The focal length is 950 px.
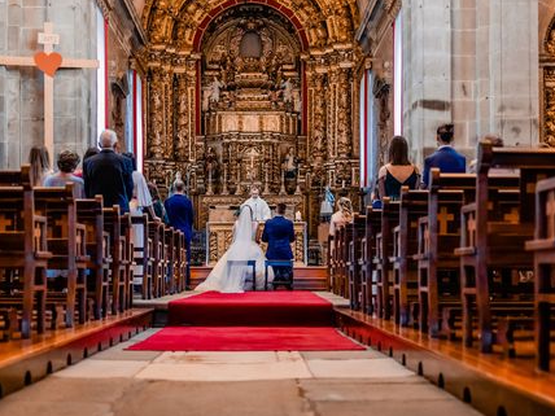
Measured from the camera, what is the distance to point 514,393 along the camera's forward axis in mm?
3143

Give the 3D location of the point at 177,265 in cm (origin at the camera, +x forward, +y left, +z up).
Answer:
(1384, 146, -83)

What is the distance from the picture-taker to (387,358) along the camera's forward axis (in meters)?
5.81

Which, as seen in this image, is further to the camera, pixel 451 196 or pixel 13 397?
pixel 451 196

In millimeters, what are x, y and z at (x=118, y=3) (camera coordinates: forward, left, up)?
(17560, 2917, 3760)

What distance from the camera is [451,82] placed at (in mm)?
13952

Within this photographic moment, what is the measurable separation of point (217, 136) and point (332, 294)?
9529 mm

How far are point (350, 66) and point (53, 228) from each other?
1534 centimetres

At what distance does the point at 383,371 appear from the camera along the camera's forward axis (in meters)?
5.06

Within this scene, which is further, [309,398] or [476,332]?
[476,332]

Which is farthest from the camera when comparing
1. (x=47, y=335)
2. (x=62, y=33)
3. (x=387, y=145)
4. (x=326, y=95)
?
(x=326, y=95)

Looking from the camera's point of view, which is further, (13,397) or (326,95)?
(326,95)

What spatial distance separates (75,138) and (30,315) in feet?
28.1

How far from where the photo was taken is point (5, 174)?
5.15 m

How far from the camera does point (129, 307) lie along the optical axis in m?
9.03

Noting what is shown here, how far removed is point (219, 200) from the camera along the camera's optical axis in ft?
69.0

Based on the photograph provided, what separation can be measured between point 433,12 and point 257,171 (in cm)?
818

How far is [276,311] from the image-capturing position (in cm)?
925

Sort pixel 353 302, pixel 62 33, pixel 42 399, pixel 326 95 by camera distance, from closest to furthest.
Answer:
pixel 42 399 → pixel 353 302 → pixel 62 33 → pixel 326 95

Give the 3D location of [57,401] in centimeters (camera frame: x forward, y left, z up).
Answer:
(385, 90, -79)

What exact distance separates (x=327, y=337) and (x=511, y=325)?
3.35 m

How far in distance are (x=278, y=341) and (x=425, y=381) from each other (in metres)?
2.70

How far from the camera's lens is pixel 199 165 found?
21.8 metres
